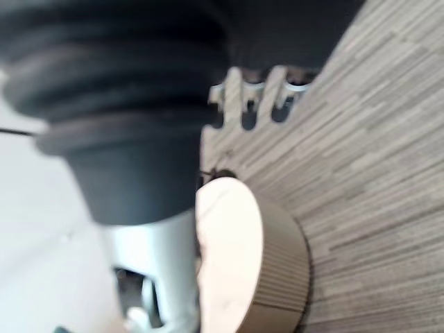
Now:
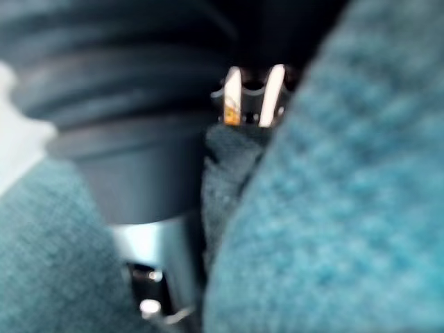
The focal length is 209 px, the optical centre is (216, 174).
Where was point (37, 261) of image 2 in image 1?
out of view
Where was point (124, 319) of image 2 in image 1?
out of view
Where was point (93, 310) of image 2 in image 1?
out of view
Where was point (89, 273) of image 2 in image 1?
out of view
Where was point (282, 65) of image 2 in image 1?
on the gripper
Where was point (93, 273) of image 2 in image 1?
out of view
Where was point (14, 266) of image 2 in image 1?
out of view
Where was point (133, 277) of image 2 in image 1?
on the gripper
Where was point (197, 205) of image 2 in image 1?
on the gripper
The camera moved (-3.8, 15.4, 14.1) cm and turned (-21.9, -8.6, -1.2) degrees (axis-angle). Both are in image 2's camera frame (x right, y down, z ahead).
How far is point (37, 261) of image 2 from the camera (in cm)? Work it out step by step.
Same point in image 1: out of view, so can't triangulate
Depth by eye ≈ 7.9 cm
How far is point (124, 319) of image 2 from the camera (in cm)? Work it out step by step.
Same point in image 1: out of view, so can't triangulate
Depth by eye ≈ 7.4 cm
